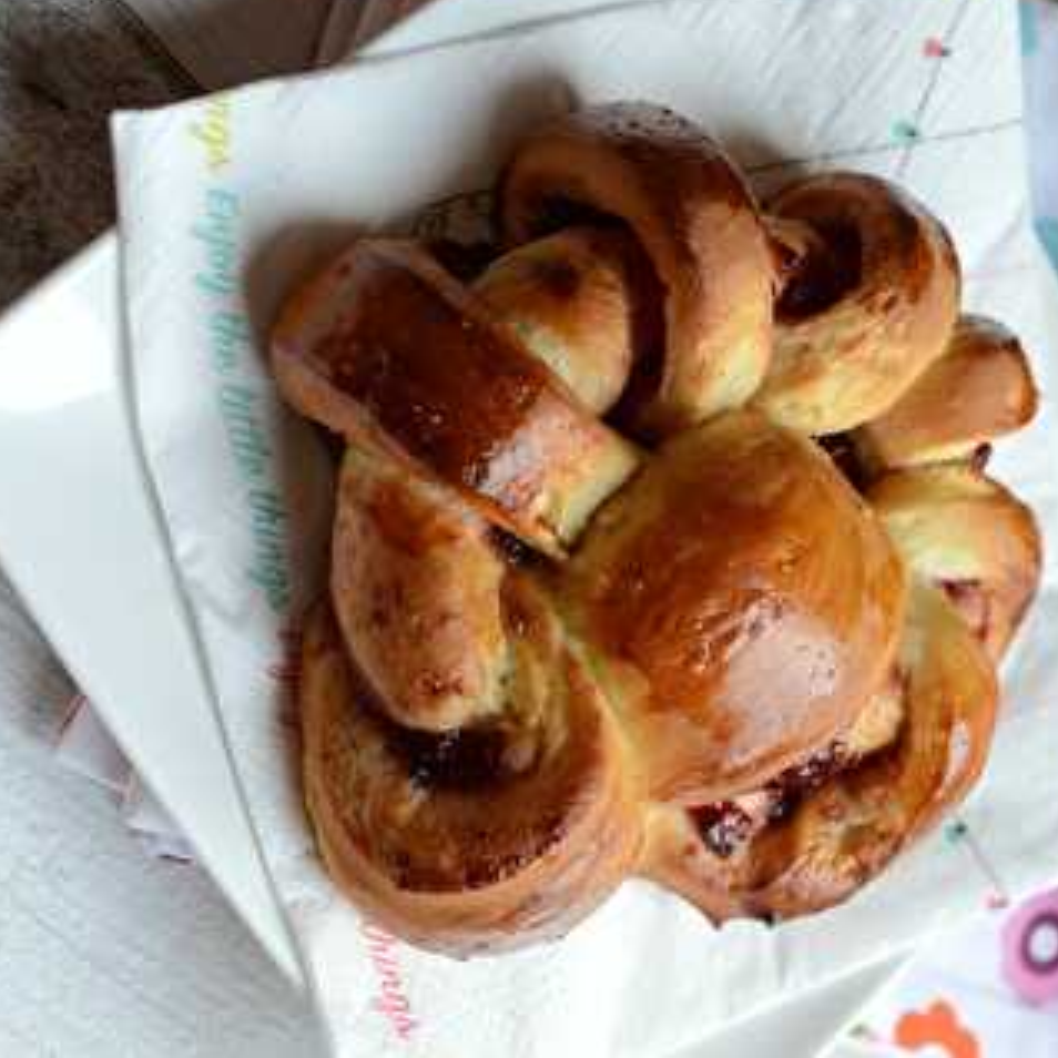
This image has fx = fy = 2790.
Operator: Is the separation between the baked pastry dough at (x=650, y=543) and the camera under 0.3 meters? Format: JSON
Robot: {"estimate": false}
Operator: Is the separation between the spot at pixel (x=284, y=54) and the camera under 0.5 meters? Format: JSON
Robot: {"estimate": false}
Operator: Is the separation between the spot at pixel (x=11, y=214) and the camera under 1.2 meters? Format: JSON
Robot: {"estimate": true}
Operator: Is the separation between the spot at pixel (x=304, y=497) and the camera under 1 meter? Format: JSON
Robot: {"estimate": true}
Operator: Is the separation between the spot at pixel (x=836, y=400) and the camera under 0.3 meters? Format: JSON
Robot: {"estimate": false}
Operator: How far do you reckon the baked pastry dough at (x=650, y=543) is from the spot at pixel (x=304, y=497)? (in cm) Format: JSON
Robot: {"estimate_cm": 8.6}
